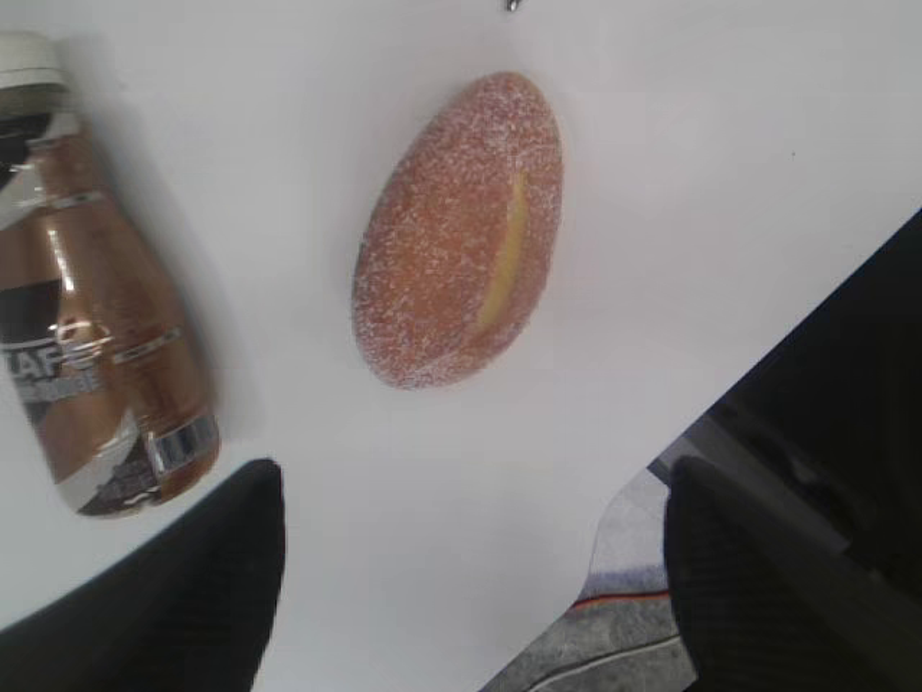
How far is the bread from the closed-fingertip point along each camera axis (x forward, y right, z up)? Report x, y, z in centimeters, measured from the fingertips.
(9.3, -0.4, 5.3)
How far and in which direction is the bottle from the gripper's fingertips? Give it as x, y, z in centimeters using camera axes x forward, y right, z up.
(11.4, -12.2, 2.3)
